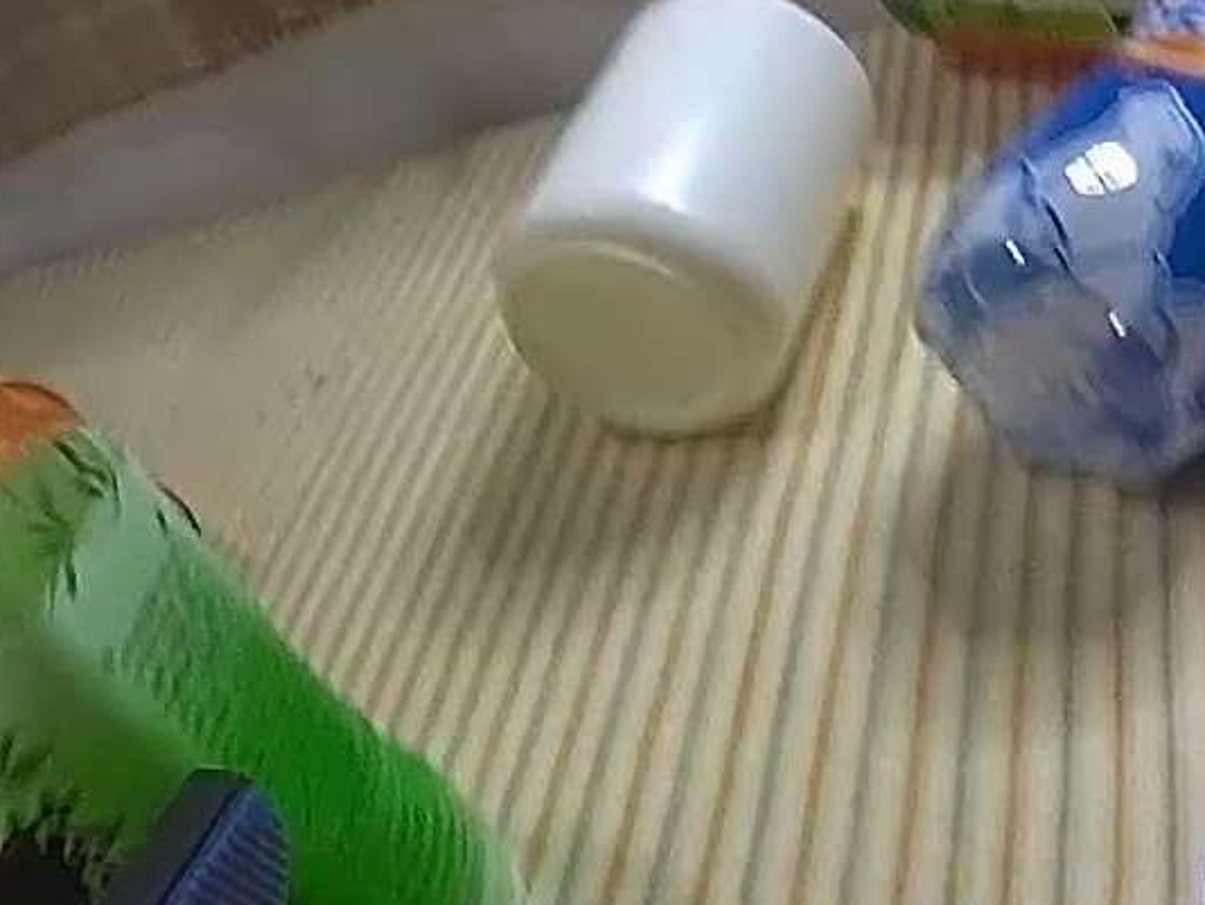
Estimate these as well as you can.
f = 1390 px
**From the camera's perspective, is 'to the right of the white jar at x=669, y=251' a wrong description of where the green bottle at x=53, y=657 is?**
yes

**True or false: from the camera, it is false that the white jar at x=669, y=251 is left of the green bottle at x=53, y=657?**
true

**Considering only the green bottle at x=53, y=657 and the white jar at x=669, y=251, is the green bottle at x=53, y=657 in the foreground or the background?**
the foreground

